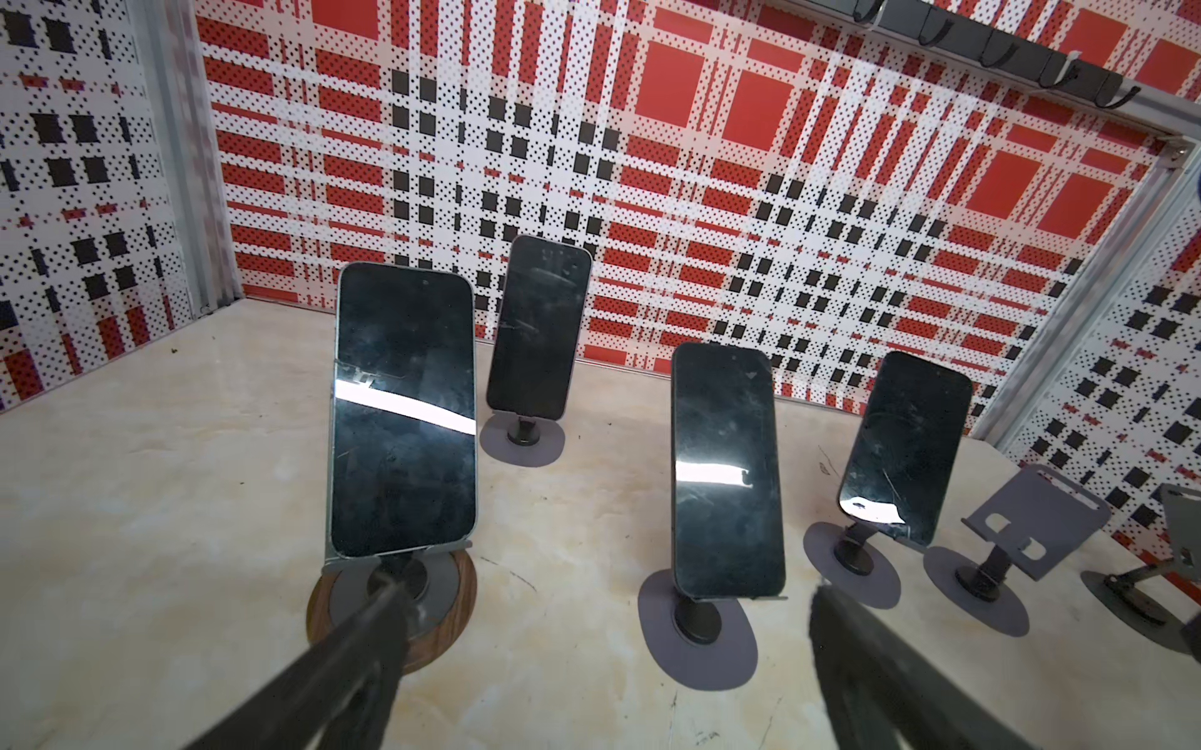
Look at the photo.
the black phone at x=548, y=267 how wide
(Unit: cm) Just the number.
7.0

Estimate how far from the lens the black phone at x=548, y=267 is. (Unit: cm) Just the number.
36.2

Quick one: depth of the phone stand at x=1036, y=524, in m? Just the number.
0.354

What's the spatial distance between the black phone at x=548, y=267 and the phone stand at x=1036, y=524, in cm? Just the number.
45.7

